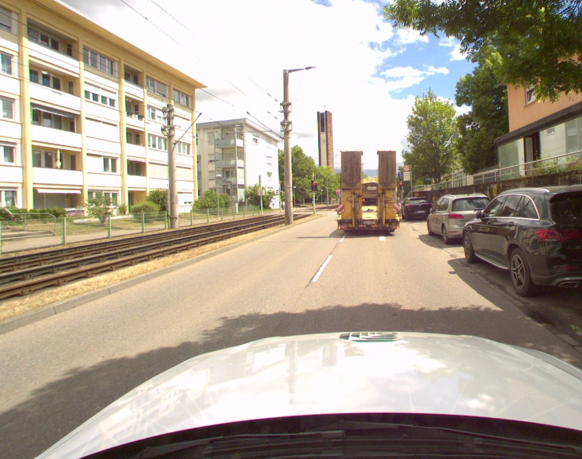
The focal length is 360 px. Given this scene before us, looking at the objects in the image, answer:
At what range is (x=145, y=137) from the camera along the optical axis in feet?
113

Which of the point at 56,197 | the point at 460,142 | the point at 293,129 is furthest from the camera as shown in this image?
the point at 56,197

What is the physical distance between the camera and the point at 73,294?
7.22 meters

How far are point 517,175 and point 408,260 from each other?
585 cm

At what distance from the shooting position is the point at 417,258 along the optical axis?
8658 mm

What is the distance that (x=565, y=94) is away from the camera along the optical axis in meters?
4.19

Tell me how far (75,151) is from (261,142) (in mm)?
34368

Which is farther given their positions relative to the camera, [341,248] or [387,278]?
[341,248]

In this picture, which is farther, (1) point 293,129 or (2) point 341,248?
(1) point 293,129

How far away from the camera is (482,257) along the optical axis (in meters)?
6.66

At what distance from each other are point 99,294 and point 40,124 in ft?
84.9

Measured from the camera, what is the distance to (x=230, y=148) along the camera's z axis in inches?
2244

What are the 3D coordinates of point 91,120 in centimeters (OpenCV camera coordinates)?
(-1445, -824, 2975)

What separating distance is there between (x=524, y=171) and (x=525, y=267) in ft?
22.8

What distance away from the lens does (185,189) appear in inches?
1590

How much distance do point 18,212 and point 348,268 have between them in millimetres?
20891

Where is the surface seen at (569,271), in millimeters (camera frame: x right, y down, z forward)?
(3561, 568, 4018)

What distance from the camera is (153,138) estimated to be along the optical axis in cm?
3851

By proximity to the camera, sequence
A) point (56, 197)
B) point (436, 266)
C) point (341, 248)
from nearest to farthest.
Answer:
point (436, 266)
point (341, 248)
point (56, 197)

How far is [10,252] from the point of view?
15.0 metres

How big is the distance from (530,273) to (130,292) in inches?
250

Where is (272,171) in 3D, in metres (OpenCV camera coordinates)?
(-2.66, -10.05, 63.47)

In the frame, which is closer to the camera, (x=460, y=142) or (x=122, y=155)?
(x=460, y=142)
